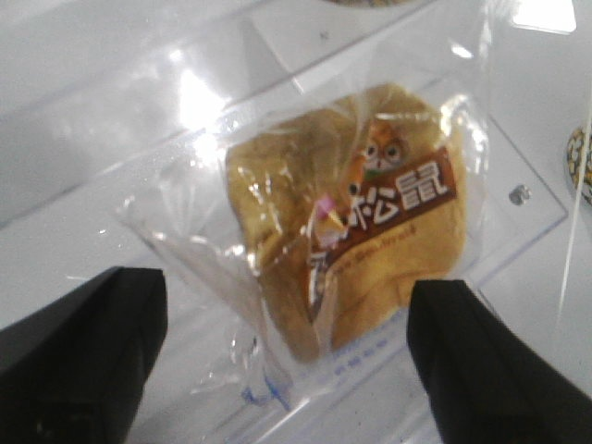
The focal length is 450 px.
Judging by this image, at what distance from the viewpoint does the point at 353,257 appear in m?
0.14

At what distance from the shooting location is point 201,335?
0.27m

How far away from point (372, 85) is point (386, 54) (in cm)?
3.3

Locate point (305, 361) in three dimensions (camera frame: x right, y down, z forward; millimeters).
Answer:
(3, 53, 152)

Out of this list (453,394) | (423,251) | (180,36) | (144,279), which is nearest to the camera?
(453,394)

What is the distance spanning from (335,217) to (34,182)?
0.757 ft

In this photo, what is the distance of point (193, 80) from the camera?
0.33 m

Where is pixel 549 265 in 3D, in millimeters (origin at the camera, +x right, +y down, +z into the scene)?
(181, 46, 327)

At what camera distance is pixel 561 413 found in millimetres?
68

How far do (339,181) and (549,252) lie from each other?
0.27 meters

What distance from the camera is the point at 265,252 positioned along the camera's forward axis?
0.408 feet

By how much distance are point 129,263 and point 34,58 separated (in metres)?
0.16

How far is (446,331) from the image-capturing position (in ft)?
0.29

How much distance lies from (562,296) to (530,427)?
29.8cm

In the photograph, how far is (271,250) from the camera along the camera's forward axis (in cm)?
12.5

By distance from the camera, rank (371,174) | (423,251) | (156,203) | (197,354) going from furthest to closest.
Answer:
1. (156,203)
2. (197,354)
3. (423,251)
4. (371,174)

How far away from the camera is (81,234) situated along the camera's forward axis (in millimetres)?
275

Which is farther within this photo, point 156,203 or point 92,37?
point 92,37

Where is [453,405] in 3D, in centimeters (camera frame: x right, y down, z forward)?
(2.7, 3.5, 7.9)

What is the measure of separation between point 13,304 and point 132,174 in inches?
3.92

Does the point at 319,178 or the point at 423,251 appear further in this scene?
the point at 423,251

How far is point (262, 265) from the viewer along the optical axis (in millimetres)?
125

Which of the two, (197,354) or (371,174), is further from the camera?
(197,354)
